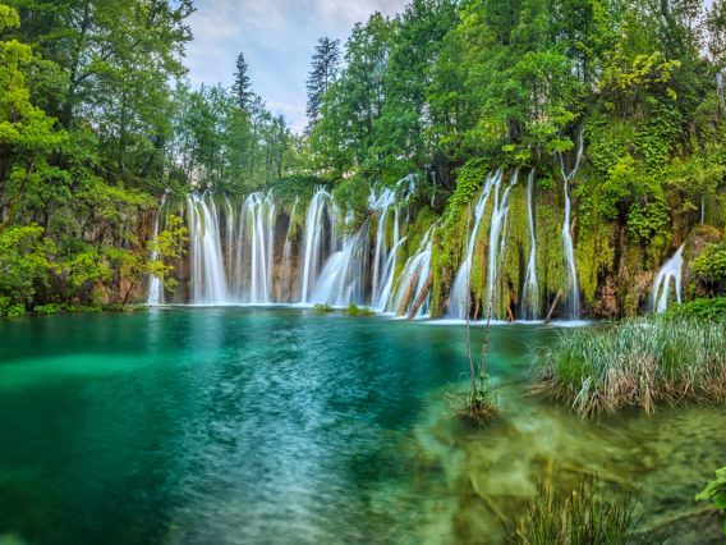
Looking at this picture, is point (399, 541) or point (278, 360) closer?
point (399, 541)

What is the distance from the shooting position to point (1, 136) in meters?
16.9

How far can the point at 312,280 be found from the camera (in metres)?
27.7

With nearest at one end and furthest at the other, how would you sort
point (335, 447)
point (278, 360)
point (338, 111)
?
point (335, 447), point (278, 360), point (338, 111)

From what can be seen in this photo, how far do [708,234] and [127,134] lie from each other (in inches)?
916

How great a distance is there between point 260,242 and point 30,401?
21.7 meters

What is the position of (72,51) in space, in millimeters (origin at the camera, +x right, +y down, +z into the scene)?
(-12195, -9212, 21581)

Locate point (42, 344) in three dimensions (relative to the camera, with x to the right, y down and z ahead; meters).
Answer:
(-7.59, 1.71, 12.16)

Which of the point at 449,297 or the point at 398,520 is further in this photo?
the point at 449,297

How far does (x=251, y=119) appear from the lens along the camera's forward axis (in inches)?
1932

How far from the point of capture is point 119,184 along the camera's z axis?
23.4 m

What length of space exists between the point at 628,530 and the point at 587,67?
20.5 m

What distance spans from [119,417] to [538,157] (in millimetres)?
15667

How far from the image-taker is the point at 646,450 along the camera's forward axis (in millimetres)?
5195

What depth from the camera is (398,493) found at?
14.9ft

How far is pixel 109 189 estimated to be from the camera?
20385 millimetres

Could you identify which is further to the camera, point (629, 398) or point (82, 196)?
point (82, 196)

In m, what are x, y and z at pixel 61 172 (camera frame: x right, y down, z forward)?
(-10.62, -3.52, 18.13)

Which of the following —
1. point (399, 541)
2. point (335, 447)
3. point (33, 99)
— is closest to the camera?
point (399, 541)

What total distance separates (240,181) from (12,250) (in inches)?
971

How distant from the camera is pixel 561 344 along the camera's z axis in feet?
25.0

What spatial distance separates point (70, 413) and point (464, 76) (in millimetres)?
18081

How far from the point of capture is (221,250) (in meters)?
28.2
